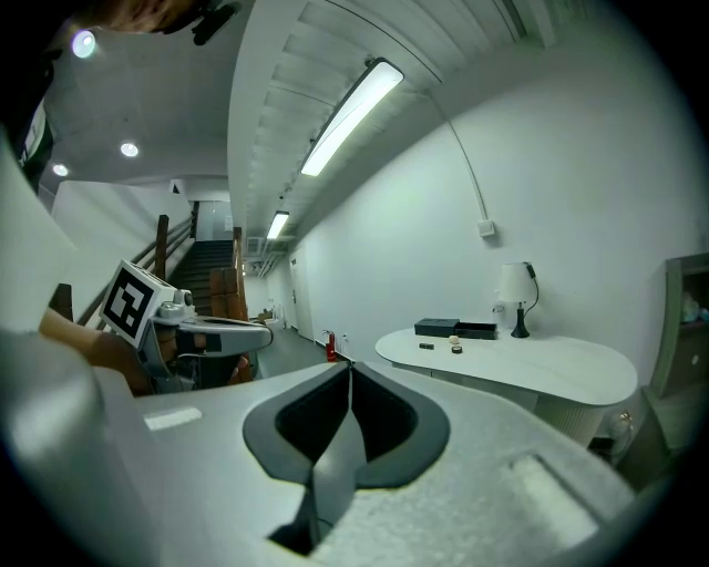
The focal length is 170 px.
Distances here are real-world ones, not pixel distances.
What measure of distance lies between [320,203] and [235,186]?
4.263ft

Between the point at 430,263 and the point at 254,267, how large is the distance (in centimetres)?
502.3

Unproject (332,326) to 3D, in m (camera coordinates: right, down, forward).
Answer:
(-0.286, 0.696, 2.530)

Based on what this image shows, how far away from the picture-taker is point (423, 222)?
1.138 meters

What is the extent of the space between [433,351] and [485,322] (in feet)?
1.499

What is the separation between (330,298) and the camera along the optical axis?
2.503 m

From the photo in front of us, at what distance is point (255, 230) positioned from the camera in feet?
11.029

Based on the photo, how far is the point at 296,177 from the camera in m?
1.910

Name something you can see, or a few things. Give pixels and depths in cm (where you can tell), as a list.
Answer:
- white table (553, 370)
- black box (438, 328): 87.5 cm
- lamp (516, 289)

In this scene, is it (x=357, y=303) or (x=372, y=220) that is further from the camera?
(x=357, y=303)

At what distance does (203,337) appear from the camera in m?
0.132

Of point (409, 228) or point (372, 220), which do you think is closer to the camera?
point (409, 228)

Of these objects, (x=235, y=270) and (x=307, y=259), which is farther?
(x=307, y=259)

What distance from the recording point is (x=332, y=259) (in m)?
2.336

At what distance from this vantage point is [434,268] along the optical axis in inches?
43.79

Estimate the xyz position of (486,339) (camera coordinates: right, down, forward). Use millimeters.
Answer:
(681, 292, 679)

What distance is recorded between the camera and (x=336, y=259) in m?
2.256

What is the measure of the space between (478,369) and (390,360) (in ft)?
1.183
